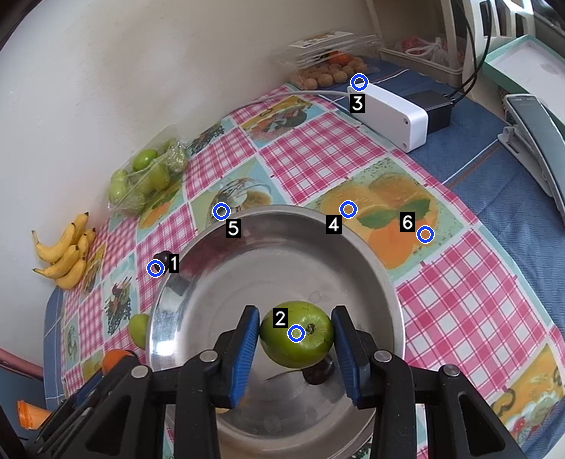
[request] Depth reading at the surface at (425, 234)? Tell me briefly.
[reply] Maybe 175mm.
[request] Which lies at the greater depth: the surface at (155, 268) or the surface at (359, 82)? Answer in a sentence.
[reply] The surface at (359, 82) is further.
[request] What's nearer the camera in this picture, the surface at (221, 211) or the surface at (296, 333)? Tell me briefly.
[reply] Going with the surface at (296, 333).
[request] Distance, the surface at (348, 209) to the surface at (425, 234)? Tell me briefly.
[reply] Roughly 77mm.
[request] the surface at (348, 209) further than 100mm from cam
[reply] yes
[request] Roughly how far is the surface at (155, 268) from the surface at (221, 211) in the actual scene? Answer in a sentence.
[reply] That's roughly 113mm.
